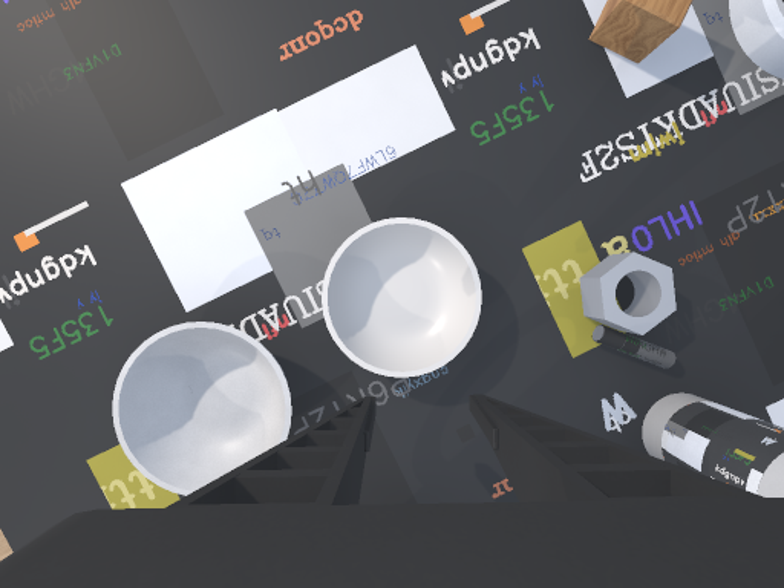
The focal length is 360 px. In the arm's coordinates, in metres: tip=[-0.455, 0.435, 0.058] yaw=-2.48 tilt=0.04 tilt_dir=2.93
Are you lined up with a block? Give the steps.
Block: at (637, 25)
Spot straight below the gripper: (413, 371)
Offset right in the picture ≈ 0.117 m
Offset up in the picture ≈ 0.180 m
Picture right, in the arm's axes = (cos(yaw), sin(yaw)) = (cos(-2.48), sin(-2.48)) = (-0.789, -0.614)
Picture up, in the arm's axes = (-sin(yaw), cos(yaw)) = (0.614, -0.789)
Move = offset right × picture right + offset up × picture up = 0.117 × (-0.789, -0.614) + 0.180 × (0.614, -0.789) = (0.018, -0.214) m
Target = tip + move = (-0.455, 0.435) + (0.018, -0.214) = (-0.437, 0.221) m
Length of the move = √(0.018² + (-0.214)²) = 0.215 m
Lined up (within 0.02 m)? 0.215 ≥ 0.02, so no
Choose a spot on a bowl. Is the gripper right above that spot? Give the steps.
Bowl: at (401, 297)
Spot straight below the gripper: (413, 371)
Offset right in the picture ≈ -0.005 m
Offset up in the picture ≈ 0.044 m
Picture right, in the arm's axes = (cos(yaw), sin(yaw)) = (cos(-2.48), sin(-2.48)) = (-0.789, -0.614)
Picture up, in the arm's axes = (-sin(yaw), cos(yaw)) = (0.614, -0.789)
Move = offset right × picture right + offset up × picture up = -0.005 × (-0.789, -0.614) + 0.044 × (0.614, -0.789) = (0.031, -0.032) m
Target = tip + move = (-0.455, 0.435) + (0.031, -0.032) = (-0.424, 0.403) m
Length of the move = √(0.031² + (-0.032)²) = 0.045 m
Lined up (within 0.02 m)? 0.045 ≥ 0.02, so no
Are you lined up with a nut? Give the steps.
Nut: at (645, 296)
Spot straight below the gripper: (413, 371)
Offset right in the picture ≈ 0.131 m
Offset up in the picture ≈ 0.041 m
Picture right, in the arm's axes = (cos(yaw), sin(yaw)) = (cos(-2.48), sin(-2.48)) = (-0.789, -0.614)
Picture up, in the arm's axes = (-sin(yaw), cos(yaw)) = (0.614, -0.789)
Move = offset right × picture right + offset up × picture up = 0.131 × (-0.789, -0.614) + 0.041 × (0.614, -0.789) = (-0.078, -0.113) m
Target = tip + move = (-0.455, 0.435) + (-0.078, -0.113) = (-0.533, 0.322) m
Length of the move = √((-0.078)² + (-0.113)²) = 0.137 m
Lined up (within 0.02 m)? 0.137 ≥ 0.02, so no
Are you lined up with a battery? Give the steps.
Battery: at (633, 346)
Spot straight below the gripper: (413, 371)
Offset right in the picture ≈ 0.123 m
Offset up in the picture ≈ 0.013 m
Picture right, in the arm's axes = (cos(yaw), sin(yaw)) = (cos(-2.48), sin(-2.48)) = (-0.789, -0.614)
Picture up, in the arm's axes = (-sin(yaw), cos(yaw)) = (0.614, -0.789)
Move = offset right × picture right + offset up × picture up = 0.123 × (-0.789, -0.614) + 0.013 × (0.614, -0.789) = (-0.089, -0.086) m
Target = tip + move = (-0.455, 0.435) + (-0.089, -0.086) = (-0.544, 0.349) m
Length of the move = √((-0.089)² + (-0.086)²) = 0.124 m
Lined up (within 0.02 m)? 0.124 ≥ 0.02, so no
